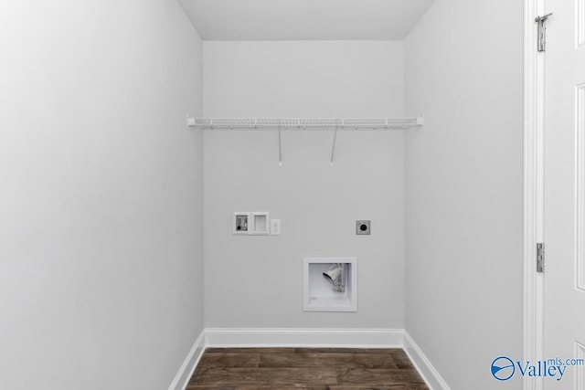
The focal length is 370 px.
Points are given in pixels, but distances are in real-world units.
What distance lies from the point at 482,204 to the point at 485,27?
0.83 m

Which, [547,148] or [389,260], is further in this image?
[389,260]

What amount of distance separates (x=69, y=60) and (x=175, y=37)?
122cm

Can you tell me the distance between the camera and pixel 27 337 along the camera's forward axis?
102cm

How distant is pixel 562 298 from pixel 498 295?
350mm

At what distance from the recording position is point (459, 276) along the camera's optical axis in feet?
6.66

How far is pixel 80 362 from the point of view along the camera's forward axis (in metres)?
1.26

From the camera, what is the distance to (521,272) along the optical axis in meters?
1.48

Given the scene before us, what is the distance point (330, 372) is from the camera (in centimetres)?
258

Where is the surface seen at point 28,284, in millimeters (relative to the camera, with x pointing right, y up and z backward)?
(-724, -246, -1019)

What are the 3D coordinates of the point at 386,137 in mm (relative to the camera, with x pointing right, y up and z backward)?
(754, 464, -2986)

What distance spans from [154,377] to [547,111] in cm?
215

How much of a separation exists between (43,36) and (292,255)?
2280mm

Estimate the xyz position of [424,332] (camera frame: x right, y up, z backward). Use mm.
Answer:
(912, -953, -2562)

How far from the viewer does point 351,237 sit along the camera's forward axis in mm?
3010

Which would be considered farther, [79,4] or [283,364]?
[283,364]

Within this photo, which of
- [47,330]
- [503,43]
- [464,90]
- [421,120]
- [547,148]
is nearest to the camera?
[47,330]

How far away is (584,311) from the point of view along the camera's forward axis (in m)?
1.21

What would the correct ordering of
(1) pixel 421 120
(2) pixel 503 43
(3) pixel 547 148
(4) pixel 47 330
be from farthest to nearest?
1. (1) pixel 421 120
2. (2) pixel 503 43
3. (3) pixel 547 148
4. (4) pixel 47 330

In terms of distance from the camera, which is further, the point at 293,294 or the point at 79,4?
the point at 293,294

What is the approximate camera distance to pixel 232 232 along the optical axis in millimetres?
3000

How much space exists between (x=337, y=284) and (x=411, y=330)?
2.18ft

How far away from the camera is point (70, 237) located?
3.94ft
